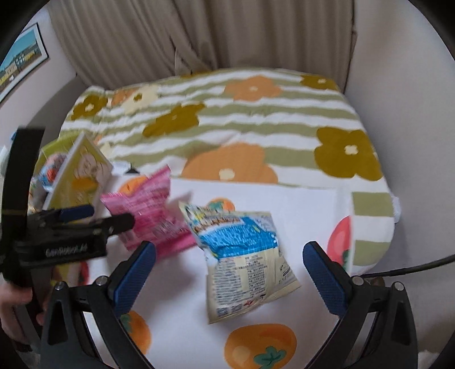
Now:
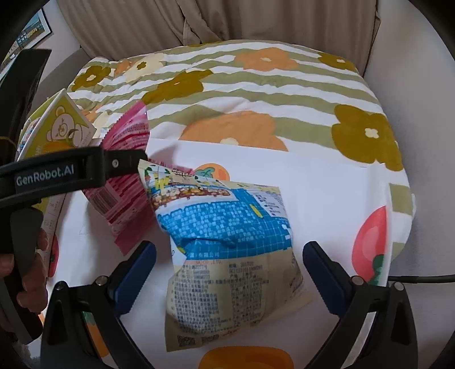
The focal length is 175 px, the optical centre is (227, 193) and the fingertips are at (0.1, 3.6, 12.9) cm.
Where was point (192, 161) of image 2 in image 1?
[204, 196]
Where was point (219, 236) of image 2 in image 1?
[238, 243]
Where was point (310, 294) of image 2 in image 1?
[299, 281]
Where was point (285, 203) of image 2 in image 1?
[274, 221]
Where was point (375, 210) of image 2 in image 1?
[341, 219]
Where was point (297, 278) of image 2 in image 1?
[284, 266]
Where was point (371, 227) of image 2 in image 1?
[339, 231]
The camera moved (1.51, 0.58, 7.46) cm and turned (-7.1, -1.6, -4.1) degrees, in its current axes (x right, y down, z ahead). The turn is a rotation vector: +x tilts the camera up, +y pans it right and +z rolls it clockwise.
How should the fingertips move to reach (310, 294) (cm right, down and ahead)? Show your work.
Same point in image 1: (299, 281)
Lens distortion: noticeable, but triangulation still works here
Corrected for the turn = (299, 281) rotated by (7.1, 1.6, 4.1) degrees = (295, 261)
Parallax in y = 261 - 294 = -33 px
Pixels from centre = 261 - 193 = 68 px
Depth = (focal length · move down - pixels from centre · move ahead) / parallax = (175 · 0.58 - 68 · 7.46) / (-33) = (101.5 - 507.28) / (-33) = -405.78 / (-33) = 12.3 cm
Right of the camera ≈ 7.4 cm
Down from the camera ≈ 9.0 cm
Offset = (right, down, depth) - fingertips = (7.4, 9.0, 12.3) - (0.1, 3.6, 12.9) = (7.3, 5.4, -0.6) cm
Between the fingers? no
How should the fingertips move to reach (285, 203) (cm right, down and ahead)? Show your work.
Same point in image 1: (274, 221)
Lens distortion: small
Corrected for the turn = (274, 221) rotated by (7.1, 1.6, 4.1) degrees = (277, 203)
Parallax in x = 277 - 285 = -8 px, too small to triangulate
Estimated depth ≈ 15.5 cm
Right of the camera ≈ 5.3 cm
Down from the camera ≈ 0.9 cm
Offset = (right, down, depth) - fingertips = (5.3, 0.9, 15.5) - (0.1, 3.6, 12.9) = (5.2, -2.7, 2.6) cm
Between the fingers? no
